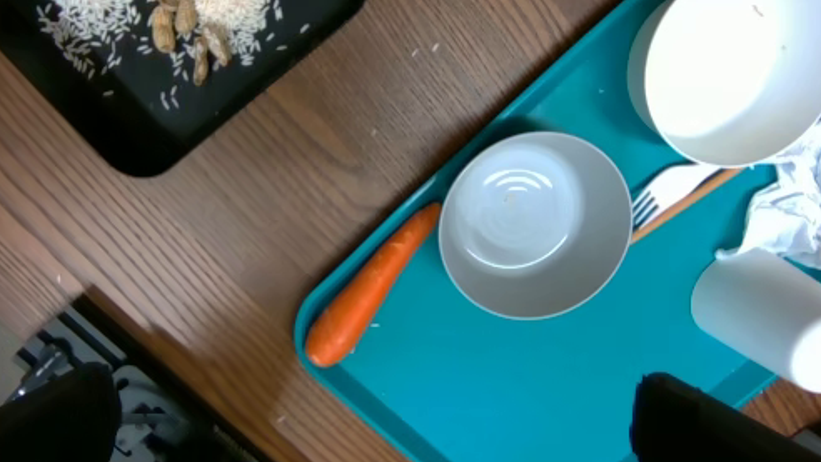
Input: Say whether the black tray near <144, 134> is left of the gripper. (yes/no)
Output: Yes.
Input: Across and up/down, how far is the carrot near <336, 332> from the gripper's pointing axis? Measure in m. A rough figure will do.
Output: Left: 0.03 meters, down: 0.16 meters.
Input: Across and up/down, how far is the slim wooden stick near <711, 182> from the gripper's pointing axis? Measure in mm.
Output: Right: 232 millimeters, down: 80 millimeters.
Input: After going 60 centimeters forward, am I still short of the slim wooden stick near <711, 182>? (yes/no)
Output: No.
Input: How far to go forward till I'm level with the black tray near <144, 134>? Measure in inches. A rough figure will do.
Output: Around 10 inches.
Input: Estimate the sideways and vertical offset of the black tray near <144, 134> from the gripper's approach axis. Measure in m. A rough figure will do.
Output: Left: 0.15 meters, down: 0.04 meters.
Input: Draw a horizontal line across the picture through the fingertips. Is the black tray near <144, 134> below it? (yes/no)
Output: No.
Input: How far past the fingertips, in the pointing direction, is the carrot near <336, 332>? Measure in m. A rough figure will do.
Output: Around 0.21 meters.
